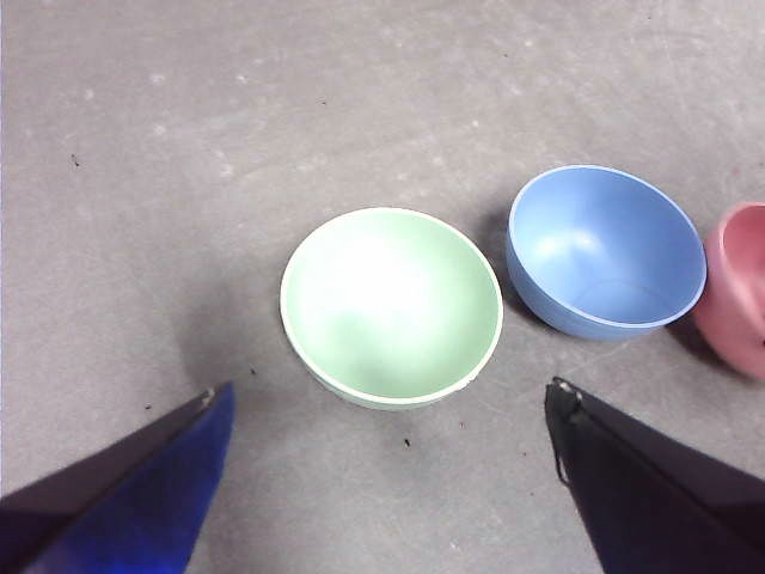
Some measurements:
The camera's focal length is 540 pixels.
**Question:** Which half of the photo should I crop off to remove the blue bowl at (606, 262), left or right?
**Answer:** right

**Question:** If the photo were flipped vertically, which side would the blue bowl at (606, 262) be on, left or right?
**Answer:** right

